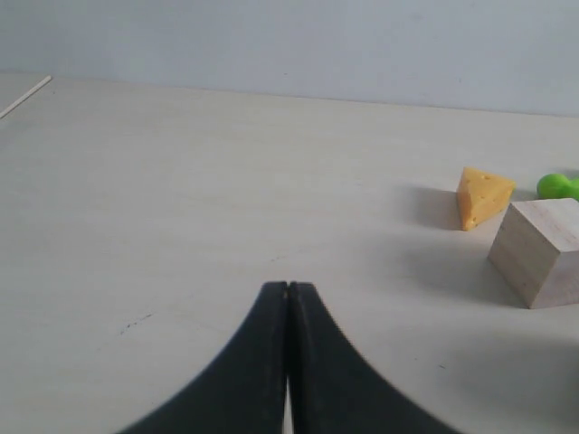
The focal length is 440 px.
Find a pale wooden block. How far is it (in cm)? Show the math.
Position in the image: (534, 252)
Edges: (533, 201), (533, 307)
Size in pixels = 307 - 201 = 106 px
True size: about 8.3 cm
Depth = focal length * true size / size in pixels = 440 * 8.3 / 106 = 34.5 cm
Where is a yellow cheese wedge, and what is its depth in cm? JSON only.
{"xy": [483, 193], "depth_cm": 41.8}
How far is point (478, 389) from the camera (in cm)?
29.0
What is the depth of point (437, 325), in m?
0.331
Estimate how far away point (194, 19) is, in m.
0.612
